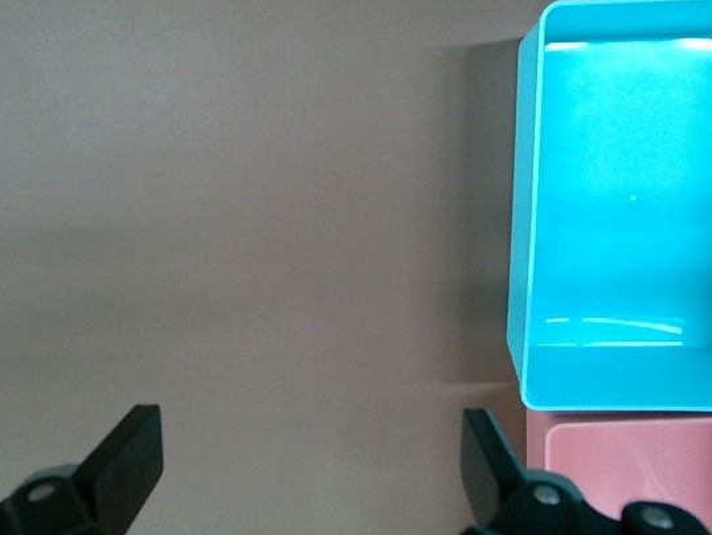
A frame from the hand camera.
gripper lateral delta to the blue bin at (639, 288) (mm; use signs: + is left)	-296
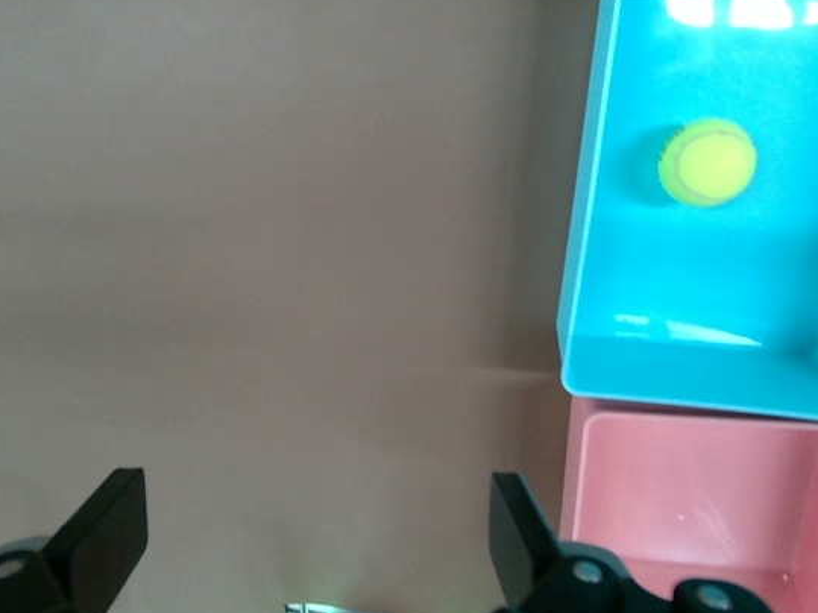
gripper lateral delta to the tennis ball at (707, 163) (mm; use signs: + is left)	-267
